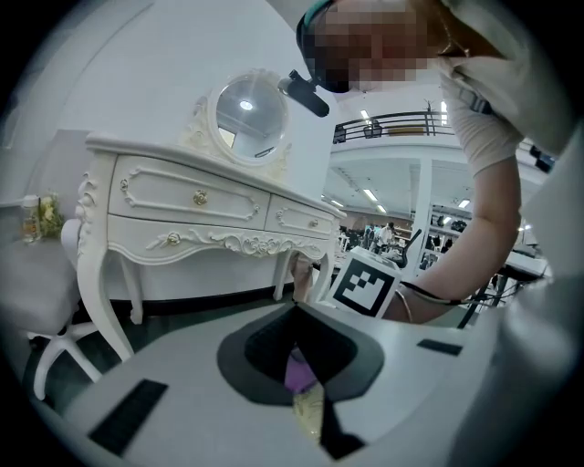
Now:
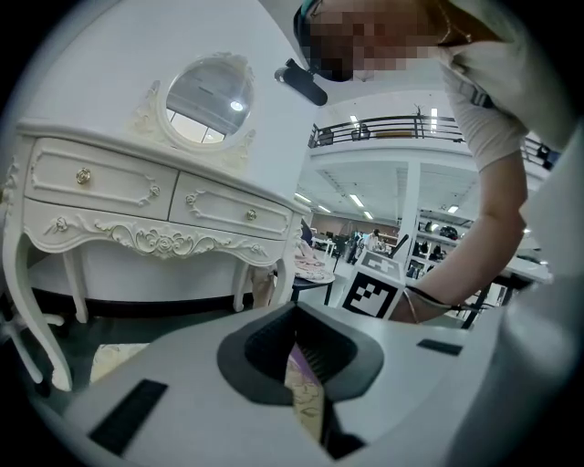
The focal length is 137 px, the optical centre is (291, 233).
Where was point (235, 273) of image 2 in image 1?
[277, 266]
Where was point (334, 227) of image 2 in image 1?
[347, 221]
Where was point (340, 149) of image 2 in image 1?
[354, 146]
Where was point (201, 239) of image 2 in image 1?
[284, 242]
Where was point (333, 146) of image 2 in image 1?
[346, 143]
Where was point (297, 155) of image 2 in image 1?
[322, 162]
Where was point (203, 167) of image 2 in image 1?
[288, 191]
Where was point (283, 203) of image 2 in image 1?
[328, 211]
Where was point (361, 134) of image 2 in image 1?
[374, 131]
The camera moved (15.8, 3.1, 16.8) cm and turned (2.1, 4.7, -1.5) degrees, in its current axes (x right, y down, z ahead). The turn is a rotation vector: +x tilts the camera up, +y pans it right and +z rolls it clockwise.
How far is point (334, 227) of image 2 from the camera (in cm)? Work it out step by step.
In image 1: (347, 221)
Lens distortion: small
Corrected for the turn = (347, 221) rotated by (-2.1, -4.7, 1.5) degrees = (334, 228)
Shift in y = 228 - 227 = 1 px, too small to triangulate
Depth ≈ 573.6 cm
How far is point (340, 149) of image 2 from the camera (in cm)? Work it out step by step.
In image 1: (354, 146)
Lens distortion: too large to triangulate
Depth ≈ 271.1 cm
